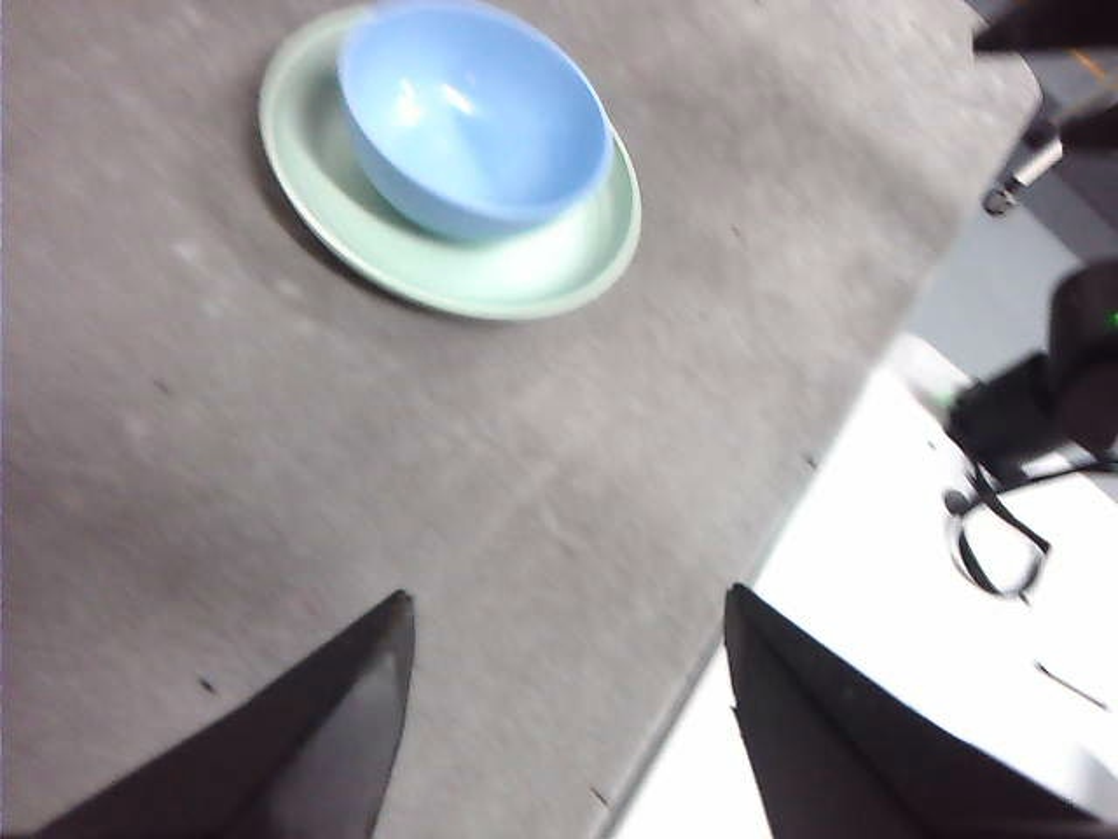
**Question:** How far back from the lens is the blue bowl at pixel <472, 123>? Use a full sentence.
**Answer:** The distance from the camera to the blue bowl at pixel <472, 123> is 0.448 m.

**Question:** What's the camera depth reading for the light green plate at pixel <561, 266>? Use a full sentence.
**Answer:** The distance from the camera to the light green plate at pixel <561, 266> comes out to 0.435 m.

